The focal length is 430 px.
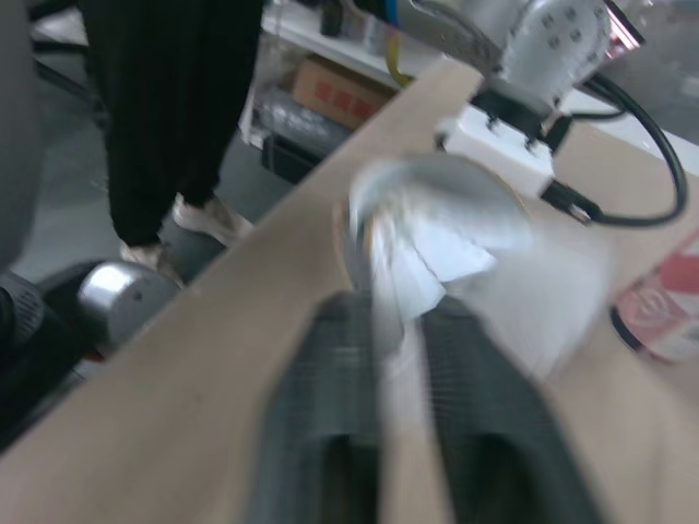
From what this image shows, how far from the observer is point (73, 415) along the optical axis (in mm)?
207

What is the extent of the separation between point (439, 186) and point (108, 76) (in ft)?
2.754

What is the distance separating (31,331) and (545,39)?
39.4 cm

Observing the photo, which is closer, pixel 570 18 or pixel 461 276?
pixel 461 276

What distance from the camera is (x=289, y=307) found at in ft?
0.904

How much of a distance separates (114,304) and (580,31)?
39.0cm

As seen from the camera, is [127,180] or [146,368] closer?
[146,368]

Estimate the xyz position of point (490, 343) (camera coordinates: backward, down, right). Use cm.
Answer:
(-7.3, 1.4, 2.4)

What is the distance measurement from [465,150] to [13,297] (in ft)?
1.100

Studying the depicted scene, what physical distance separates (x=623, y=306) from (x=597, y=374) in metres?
0.067

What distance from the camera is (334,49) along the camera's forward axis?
1.231 meters

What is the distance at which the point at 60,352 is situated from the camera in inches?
12.97

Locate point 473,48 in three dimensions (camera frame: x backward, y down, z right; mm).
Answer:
(-262, -132, 75)

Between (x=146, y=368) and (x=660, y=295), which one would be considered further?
(x=660, y=295)

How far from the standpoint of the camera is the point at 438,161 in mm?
147

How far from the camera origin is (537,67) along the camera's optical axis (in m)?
0.245

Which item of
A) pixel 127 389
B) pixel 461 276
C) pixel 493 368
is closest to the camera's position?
pixel 493 368

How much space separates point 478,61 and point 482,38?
0.013 m

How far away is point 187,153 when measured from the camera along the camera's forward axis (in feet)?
3.188

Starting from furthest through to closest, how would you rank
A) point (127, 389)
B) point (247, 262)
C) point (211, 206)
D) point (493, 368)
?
point (211, 206) → point (247, 262) → point (127, 389) → point (493, 368)

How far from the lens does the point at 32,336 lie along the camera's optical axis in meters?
0.307

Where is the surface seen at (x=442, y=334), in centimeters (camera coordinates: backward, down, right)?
(-7.4, 1.3, 1.6)

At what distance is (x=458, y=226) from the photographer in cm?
12.0
